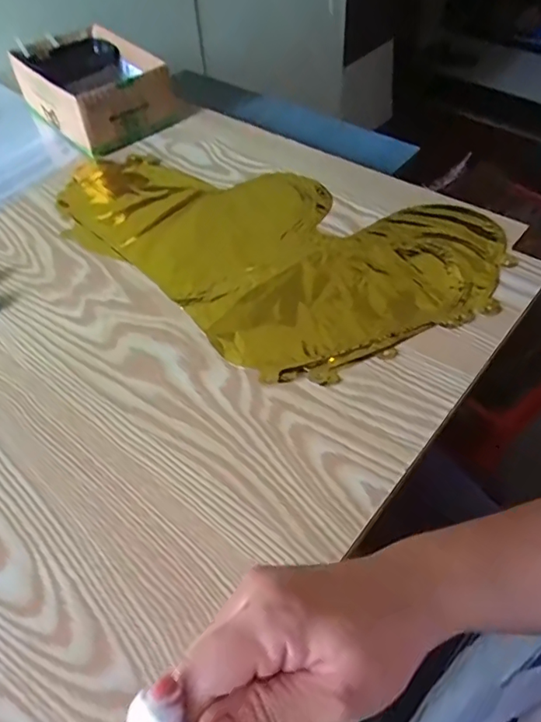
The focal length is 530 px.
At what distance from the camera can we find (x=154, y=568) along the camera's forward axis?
327 millimetres

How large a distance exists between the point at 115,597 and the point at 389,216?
1.349 feet

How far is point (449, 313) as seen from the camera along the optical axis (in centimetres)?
44.3

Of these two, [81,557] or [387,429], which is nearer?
[81,557]

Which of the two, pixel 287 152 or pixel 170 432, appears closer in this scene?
pixel 170 432

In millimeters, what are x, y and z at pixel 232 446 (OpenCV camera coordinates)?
(-27, 60, 378)

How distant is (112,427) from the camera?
39.5cm

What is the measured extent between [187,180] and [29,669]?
486 mm

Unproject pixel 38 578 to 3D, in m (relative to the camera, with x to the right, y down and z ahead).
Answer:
(-0.143, 0.134, 0.328)

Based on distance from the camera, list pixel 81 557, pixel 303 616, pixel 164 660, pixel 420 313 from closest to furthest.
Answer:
1. pixel 303 616
2. pixel 164 660
3. pixel 81 557
4. pixel 420 313

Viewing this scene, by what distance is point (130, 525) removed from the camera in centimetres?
34.5

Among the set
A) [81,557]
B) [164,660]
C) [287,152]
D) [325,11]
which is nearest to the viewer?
[164,660]

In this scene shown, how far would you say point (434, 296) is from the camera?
45.6 cm

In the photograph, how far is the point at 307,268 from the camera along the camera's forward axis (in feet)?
1.57

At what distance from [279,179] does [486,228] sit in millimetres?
219

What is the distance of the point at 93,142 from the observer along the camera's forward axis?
24.63 inches

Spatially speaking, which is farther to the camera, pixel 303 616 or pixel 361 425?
pixel 361 425

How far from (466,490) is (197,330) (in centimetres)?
38.1

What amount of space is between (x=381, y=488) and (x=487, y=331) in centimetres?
16.7

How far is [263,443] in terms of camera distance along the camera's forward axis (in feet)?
1.24

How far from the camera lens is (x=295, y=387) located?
404 millimetres

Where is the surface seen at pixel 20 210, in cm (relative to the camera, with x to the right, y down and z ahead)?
(-27.4, -16.5, 58.5)

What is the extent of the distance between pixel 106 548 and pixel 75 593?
3.0 cm
